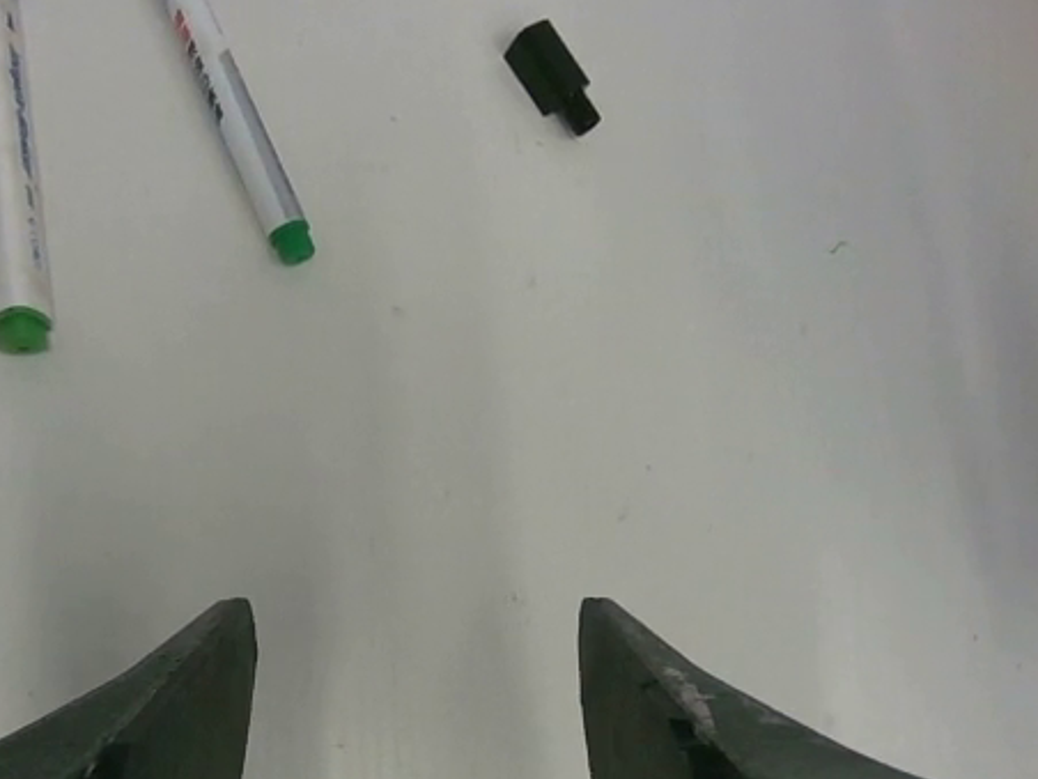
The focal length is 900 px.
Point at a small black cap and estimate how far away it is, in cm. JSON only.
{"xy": [538, 56], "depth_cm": 25.9}
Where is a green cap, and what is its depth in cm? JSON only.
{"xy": [292, 247], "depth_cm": 22.0}
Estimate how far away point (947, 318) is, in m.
0.316
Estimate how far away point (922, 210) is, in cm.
32.4
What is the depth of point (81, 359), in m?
0.202
